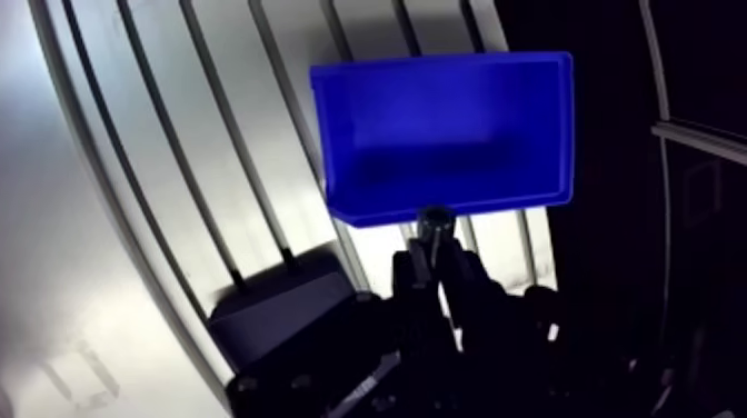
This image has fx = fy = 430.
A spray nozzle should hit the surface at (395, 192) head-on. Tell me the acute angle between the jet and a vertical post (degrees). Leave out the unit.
84

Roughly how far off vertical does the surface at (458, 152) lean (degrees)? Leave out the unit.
87

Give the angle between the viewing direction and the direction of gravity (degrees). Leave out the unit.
19

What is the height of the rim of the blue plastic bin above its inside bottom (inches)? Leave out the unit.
2.9

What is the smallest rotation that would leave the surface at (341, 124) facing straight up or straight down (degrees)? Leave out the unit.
61

